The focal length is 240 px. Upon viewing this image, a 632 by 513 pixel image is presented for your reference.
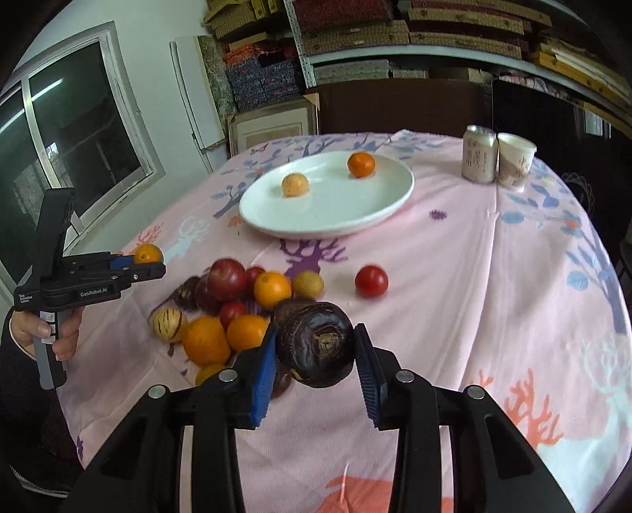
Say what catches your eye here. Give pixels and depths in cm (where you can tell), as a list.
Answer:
- lone red tomato [371, 280]: 20.7 cm
- dark wrinkled fruit [316, 343]: 10.4 cm
- paper cup [516, 166]
- can [479, 158]: 29.7 cm

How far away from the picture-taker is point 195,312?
252mm

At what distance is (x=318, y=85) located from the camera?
3.375 feet

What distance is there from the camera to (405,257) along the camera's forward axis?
0.247m

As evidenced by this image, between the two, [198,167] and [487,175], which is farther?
[198,167]

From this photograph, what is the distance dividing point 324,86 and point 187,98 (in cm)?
82.8

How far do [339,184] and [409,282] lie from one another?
0.223 m

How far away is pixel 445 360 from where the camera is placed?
16.0cm

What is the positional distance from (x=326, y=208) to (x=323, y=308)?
24.4 cm

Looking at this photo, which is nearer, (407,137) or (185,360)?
(185,360)

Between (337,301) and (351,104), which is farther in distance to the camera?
(351,104)

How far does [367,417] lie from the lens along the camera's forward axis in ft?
0.477

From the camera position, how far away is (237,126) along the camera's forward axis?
1.294m

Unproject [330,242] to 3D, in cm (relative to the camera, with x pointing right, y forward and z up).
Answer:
(1.4, 28.7, 3.2)

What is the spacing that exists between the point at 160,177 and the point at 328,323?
1.467 m

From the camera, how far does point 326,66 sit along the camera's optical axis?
0.936 meters

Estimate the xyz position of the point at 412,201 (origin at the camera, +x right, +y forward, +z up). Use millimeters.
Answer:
(134, 318, 97)

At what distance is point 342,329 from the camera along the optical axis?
0.358ft
